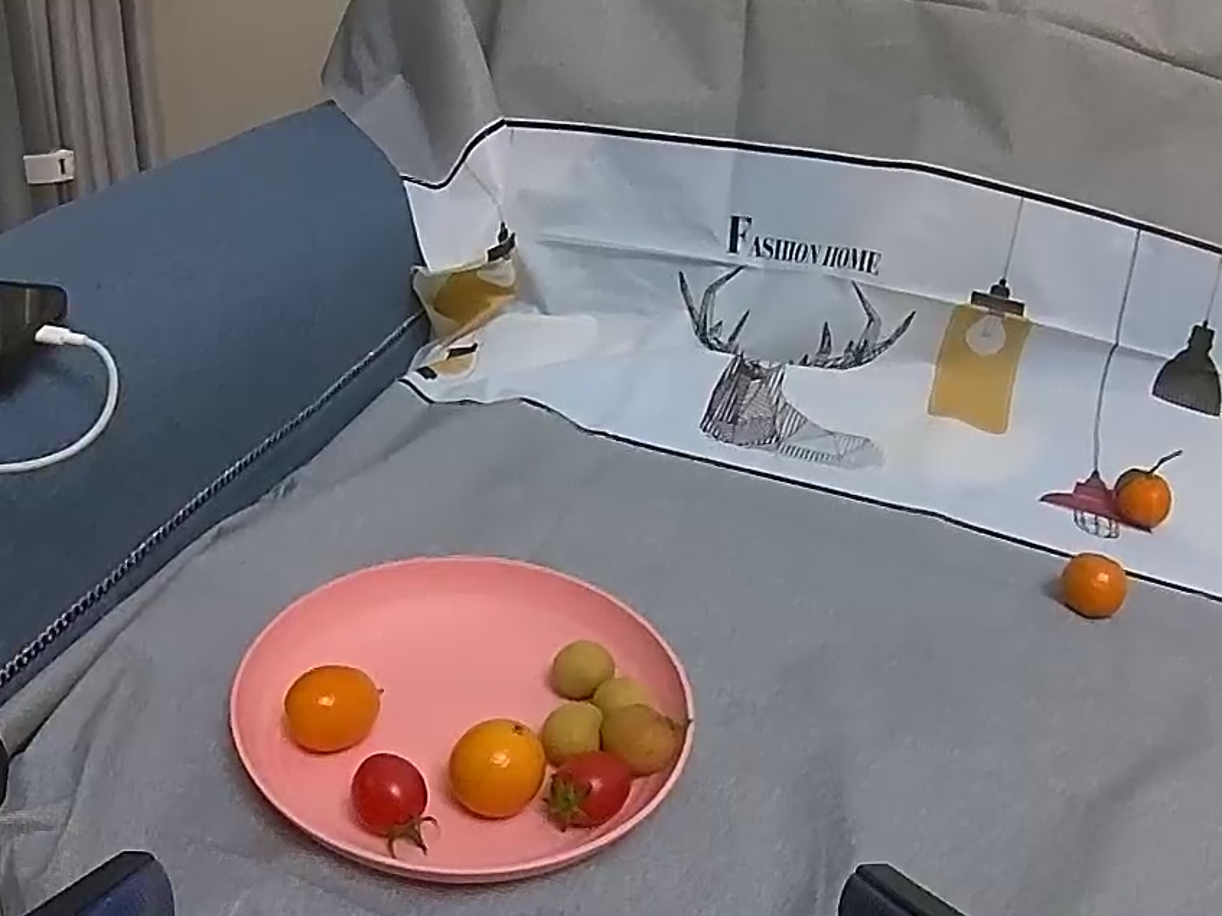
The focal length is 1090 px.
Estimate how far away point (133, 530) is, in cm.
51.6
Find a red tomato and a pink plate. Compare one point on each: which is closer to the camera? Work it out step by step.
Red tomato: pixel (586, 785), depth ~ 42.4 cm
Pink plate: pixel (458, 635), depth ~ 52.1 cm
Comparison: 42.4 < 52.1
Closer: red tomato
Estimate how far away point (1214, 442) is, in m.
0.667
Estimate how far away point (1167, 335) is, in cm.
66.6
